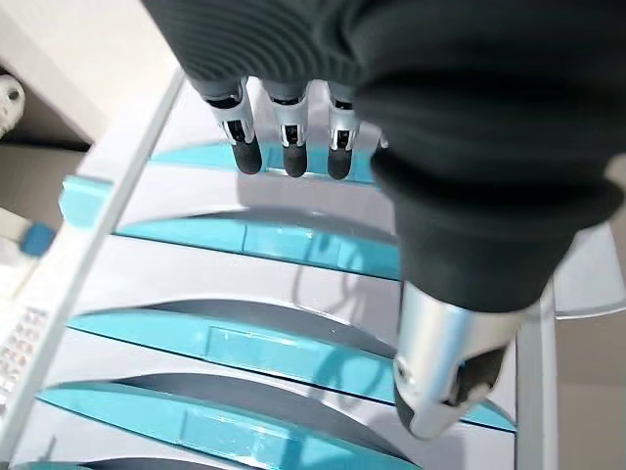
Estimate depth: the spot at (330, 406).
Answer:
23.4 centimetres.
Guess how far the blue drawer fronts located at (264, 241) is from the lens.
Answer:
29.9 centimetres.
